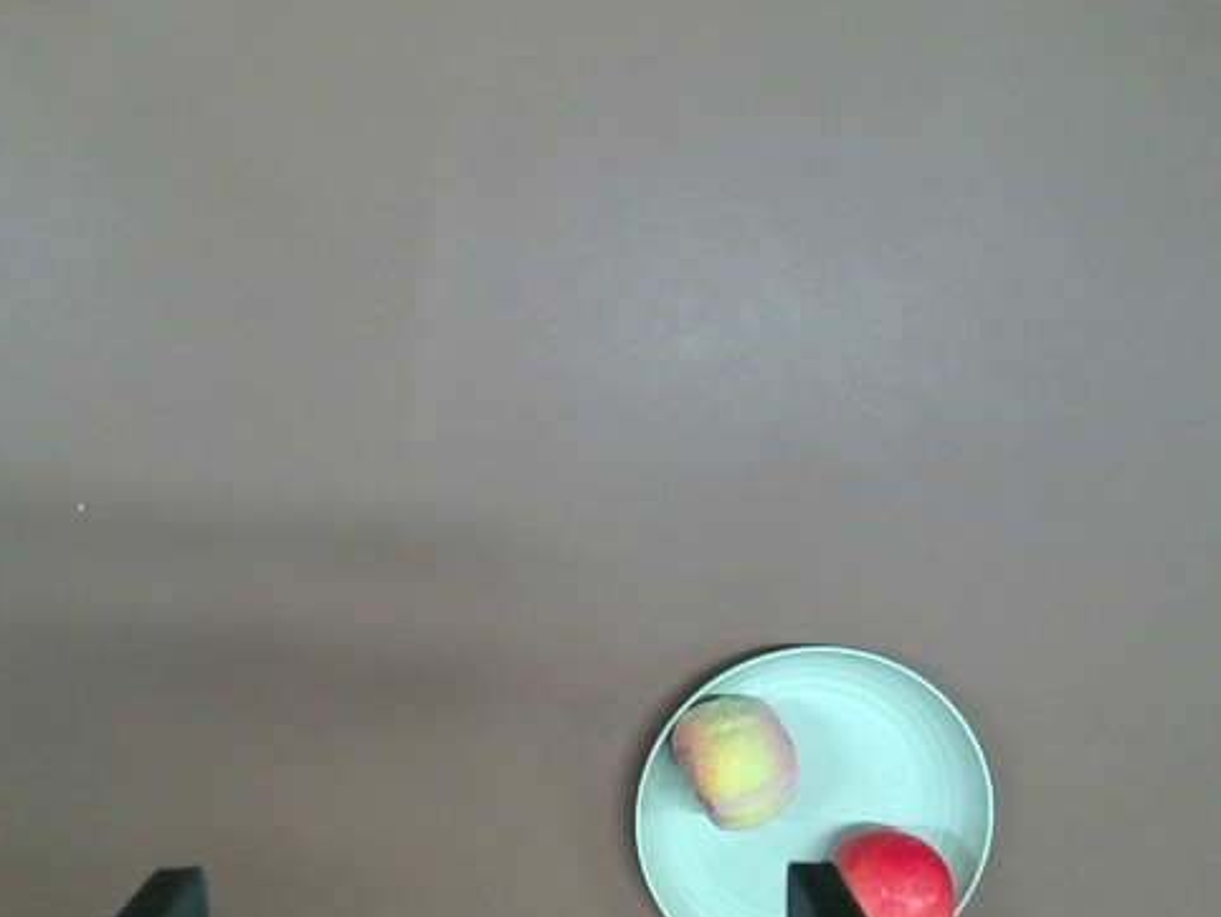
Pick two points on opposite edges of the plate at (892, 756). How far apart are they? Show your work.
Physical span ~ 22.3 cm
Edges: (644, 871), (973, 737)
Apparent span = sqrt((973 - 644)**2 + (871 - 737)**2) = 355 px
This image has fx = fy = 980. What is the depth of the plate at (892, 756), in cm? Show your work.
Distance = focal length * physical span / apparent span = 980 * 22.3 / 355 = 61.6 cm
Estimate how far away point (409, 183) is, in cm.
59.0
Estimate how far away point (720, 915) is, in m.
0.632
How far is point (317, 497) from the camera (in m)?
0.616
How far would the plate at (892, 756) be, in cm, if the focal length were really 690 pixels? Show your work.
Distance = focal length * physical span / apparent span = 690 * 22.3 / 355 = 43.3 cm
